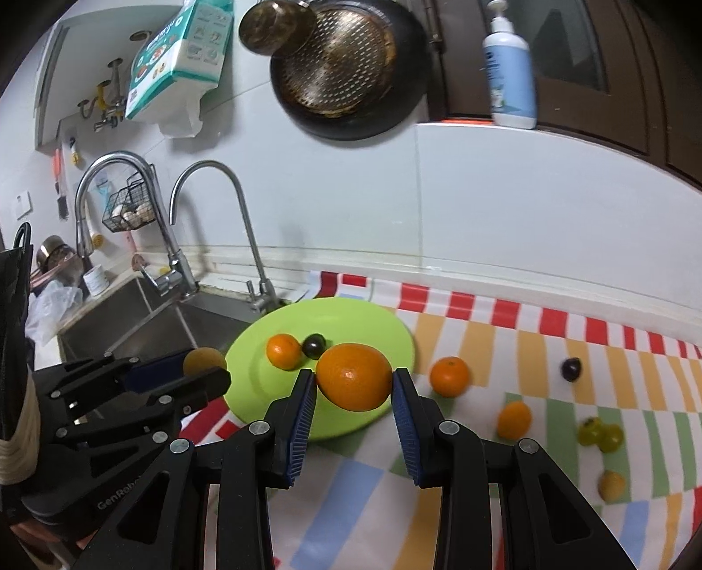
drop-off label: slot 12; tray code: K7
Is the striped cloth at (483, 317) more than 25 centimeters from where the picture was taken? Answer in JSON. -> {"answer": true}
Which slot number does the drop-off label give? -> Slot 12
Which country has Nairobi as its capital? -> Kenya
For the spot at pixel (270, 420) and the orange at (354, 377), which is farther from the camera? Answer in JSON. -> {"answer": "orange at (354, 377)"}
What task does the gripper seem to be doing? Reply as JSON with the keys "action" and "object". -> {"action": "picking up or placing", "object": "orange fruit"}
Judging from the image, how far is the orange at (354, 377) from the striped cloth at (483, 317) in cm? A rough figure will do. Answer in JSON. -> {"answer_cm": 29}
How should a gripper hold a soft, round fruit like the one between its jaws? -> Gently, without squeezing hard
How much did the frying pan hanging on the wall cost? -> The photo can't tell us what the pan cost.
